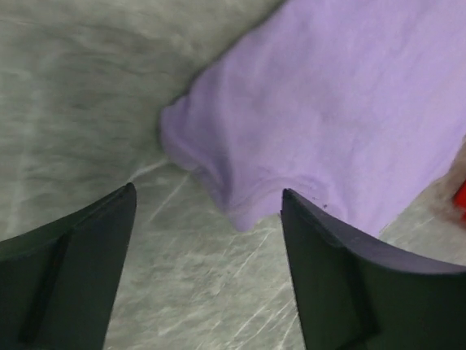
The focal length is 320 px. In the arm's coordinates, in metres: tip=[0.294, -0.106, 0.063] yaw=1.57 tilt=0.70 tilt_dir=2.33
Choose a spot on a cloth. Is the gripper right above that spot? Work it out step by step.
Cloth: pixel (345, 103)
Going straight down, the gripper lands at: (167, 157)
Gap right in the picture ≈ 0.116 m
Gap up in the picture ≈ 0.023 m
Picture right, in the arm's axes = (cos(yaw), sin(yaw)) = (cos(1.57), sin(1.57)) = (0.001, 1.000)
Picture up, in the arm's axes = (-sin(yaw), cos(yaw)) = (-1.000, 0.001)
Move = gap right × picture right + gap up × picture up = 0.116 × (0.001, 1.000) + 0.023 × (-1.000, 0.001) = (-0.023, 0.116) m
New position = tip + move = (0.294, -0.106) + (-0.023, 0.116) = (0.271, 0.010) m
Length of the move = √((-0.023)² + 0.116²) = 0.118 m
Lined up (within 0.02 m)? 0.118 ≥ 0.02, so no
